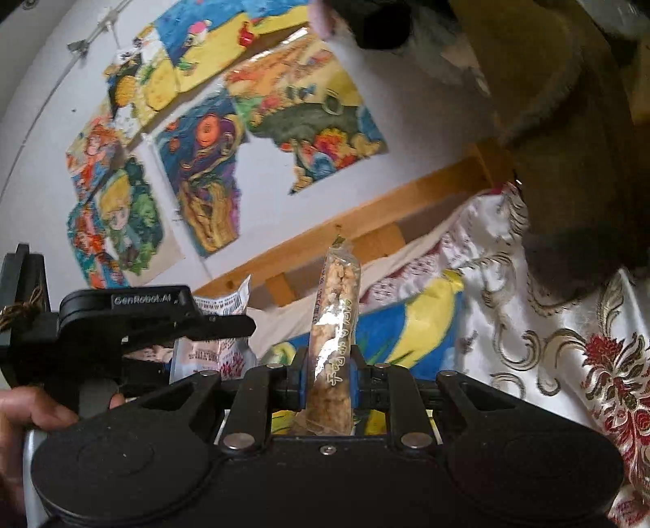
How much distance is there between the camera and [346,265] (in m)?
0.156

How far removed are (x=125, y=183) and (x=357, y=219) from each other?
68.6 centimetres

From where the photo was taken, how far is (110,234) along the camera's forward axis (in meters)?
0.775

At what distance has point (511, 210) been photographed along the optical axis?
0.311 metres

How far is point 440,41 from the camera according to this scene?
11.13 inches

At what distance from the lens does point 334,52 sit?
21.21 inches

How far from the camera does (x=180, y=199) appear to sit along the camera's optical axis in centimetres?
70.2

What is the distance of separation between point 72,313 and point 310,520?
0.150 metres

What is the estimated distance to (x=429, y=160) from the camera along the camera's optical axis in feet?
1.909

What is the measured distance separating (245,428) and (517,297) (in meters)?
0.291

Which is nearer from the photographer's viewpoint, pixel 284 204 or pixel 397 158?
pixel 397 158

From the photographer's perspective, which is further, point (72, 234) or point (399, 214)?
point (72, 234)

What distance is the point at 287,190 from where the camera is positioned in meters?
0.657

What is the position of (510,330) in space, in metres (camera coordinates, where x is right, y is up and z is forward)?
(0.178, -0.049, 0.258)

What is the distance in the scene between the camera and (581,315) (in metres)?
0.173

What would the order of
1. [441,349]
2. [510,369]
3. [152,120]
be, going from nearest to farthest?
[510,369] → [441,349] → [152,120]

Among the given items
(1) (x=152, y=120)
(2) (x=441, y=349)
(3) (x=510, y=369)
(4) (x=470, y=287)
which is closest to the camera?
(3) (x=510, y=369)

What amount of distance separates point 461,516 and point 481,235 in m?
0.382

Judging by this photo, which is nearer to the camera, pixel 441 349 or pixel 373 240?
pixel 441 349

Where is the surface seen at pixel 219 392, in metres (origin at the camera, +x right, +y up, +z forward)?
(-0.033, -0.034, 0.084)

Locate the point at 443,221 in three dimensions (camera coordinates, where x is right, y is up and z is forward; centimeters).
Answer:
(20.3, 10.5, 50.4)

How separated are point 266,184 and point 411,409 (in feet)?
2.173

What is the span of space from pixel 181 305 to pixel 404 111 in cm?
59.6
